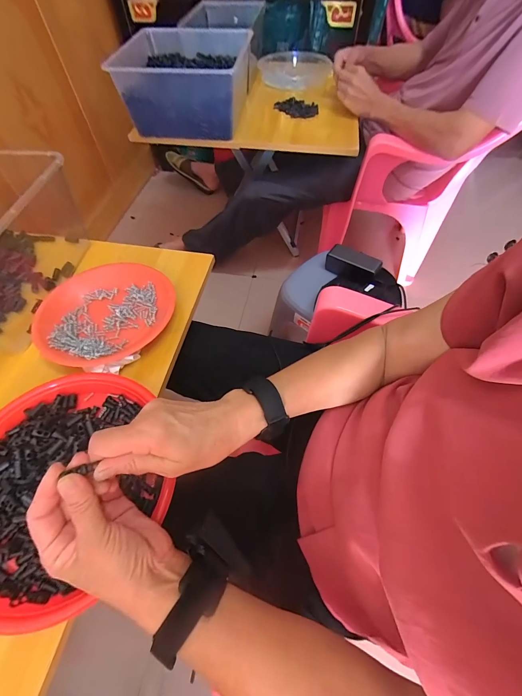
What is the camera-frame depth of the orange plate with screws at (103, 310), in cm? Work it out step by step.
Edge pixels: (34, 315), (172, 314)
Real size across the line of sight ≈ 20.6 cm
Size in the image = √((172 − 34)² + (315 − 314)²) = 138 px
Focal length ≈ 300 px
Depth = focal length × real size / size in the image = 300 × 20.6 / 138 = 44.8 cm
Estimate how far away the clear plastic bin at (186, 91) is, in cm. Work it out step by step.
Edge pixels: (101, 66), (249, 66)
Real size across the line of sight ≈ 38.4 cm
Size in the image = 249 − 101 = 148 px
Depth = focal length × real size / size in the image = 300 × 38.4 / 148 = 77.8 cm
